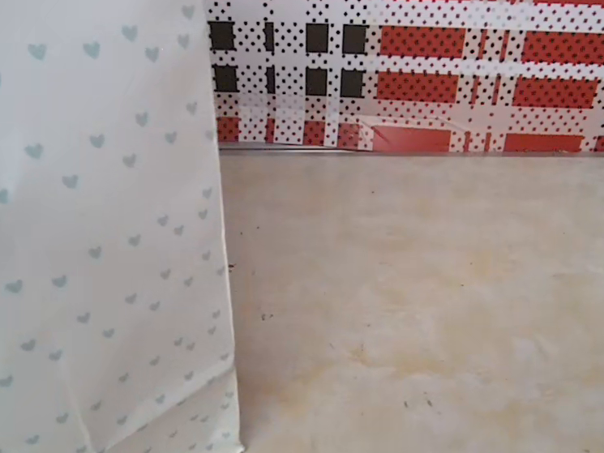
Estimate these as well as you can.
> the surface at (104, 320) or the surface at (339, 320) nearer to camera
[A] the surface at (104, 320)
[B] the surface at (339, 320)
A
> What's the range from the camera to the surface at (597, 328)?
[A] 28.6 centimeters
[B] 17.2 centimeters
A
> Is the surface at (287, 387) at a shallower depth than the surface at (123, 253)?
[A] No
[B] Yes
A
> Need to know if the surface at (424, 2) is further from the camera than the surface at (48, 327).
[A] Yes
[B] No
A
